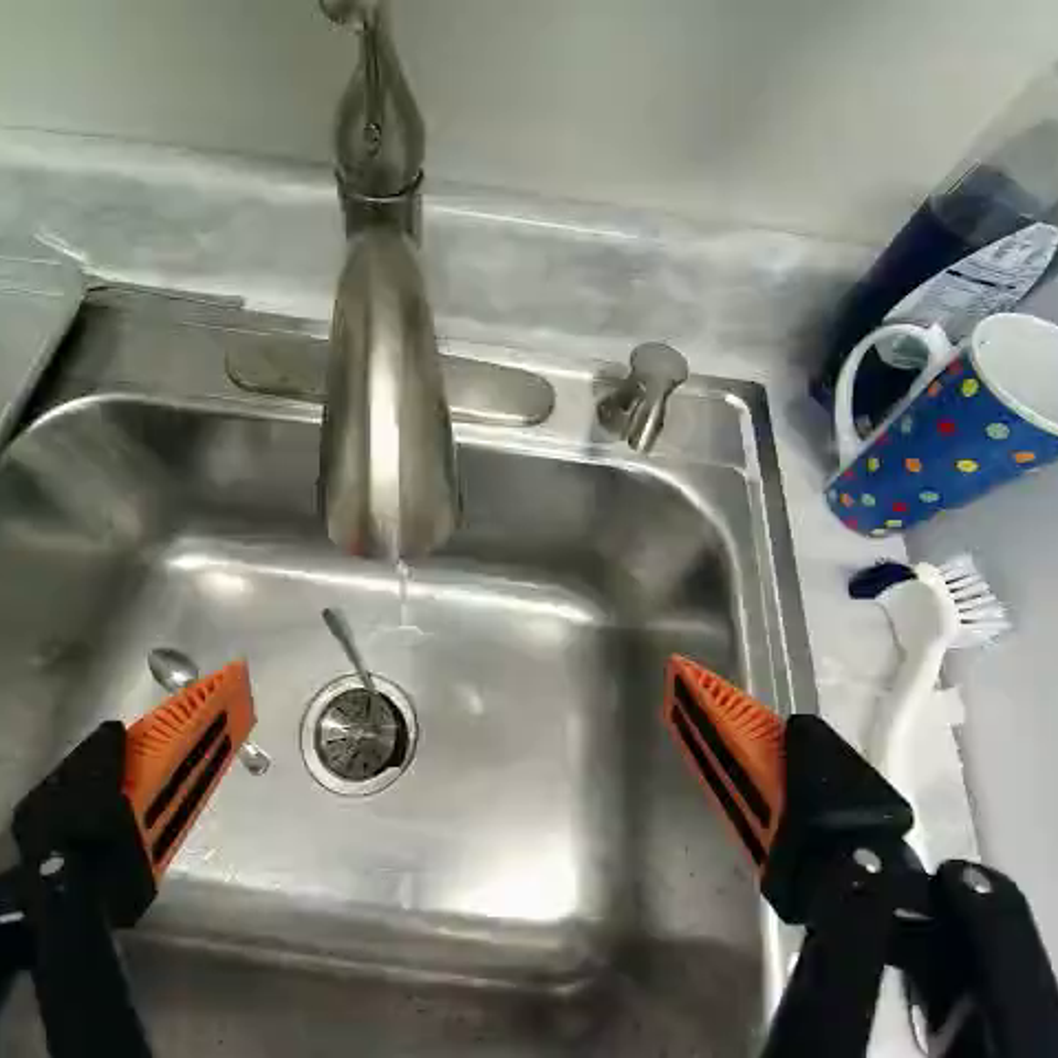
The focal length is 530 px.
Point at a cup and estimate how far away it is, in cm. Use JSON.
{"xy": [1003, 402], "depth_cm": 26.9}
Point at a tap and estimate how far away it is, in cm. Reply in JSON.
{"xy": [633, 413], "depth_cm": 40.8}
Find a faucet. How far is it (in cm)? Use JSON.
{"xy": [386, 486], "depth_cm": 17.3}
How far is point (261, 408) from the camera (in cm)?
40.9
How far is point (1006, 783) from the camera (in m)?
0.277
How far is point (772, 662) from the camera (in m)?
0.358
